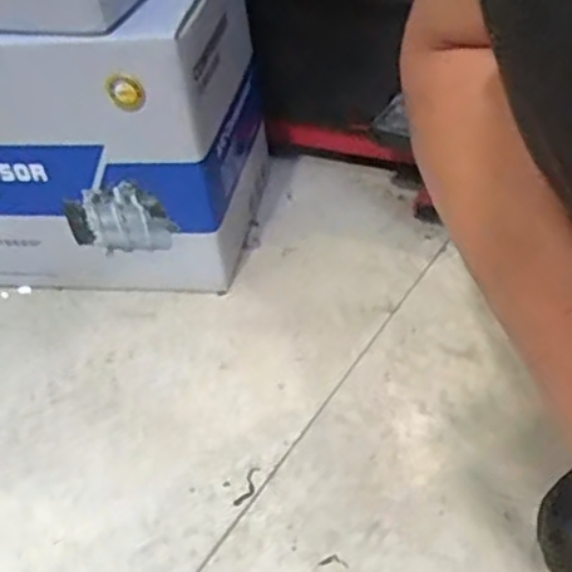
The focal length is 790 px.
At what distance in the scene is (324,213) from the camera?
0.736 metres

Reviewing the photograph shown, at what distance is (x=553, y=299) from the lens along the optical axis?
26.9cm

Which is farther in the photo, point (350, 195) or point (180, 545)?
point (350, 195)

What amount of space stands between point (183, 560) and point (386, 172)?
442 millimetres

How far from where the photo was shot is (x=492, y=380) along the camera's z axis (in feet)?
1.799

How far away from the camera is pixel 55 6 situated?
527 mm

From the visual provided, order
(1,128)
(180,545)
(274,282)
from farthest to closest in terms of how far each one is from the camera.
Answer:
(274,282) > (1,128) > (180,545)

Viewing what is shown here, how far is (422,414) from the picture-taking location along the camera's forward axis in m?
0.535

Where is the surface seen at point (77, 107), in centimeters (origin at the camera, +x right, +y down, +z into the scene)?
(-14.6, -12.4, 56.4)

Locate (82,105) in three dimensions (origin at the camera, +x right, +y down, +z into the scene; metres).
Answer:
(-0.142, -0.125, 0.563)

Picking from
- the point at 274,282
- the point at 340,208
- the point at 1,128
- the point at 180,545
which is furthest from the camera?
the point at 340,208

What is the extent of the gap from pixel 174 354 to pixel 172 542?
166 millimetres

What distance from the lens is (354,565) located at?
45.2cm

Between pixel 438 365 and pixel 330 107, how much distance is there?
11.18 inches

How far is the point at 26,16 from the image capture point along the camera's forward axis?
0.536 m

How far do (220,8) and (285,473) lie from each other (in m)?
0.349

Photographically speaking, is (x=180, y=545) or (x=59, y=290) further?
(x=59, y=290)

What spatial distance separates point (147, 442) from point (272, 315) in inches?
5.87

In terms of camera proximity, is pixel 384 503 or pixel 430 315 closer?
pixel 384 503

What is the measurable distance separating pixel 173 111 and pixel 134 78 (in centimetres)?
3.3

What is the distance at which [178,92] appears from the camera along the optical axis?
21.47 inches

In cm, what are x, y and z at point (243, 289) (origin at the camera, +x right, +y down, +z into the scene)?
(-3.5, 0.3, 66.3)

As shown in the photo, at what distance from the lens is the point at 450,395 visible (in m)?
0.545
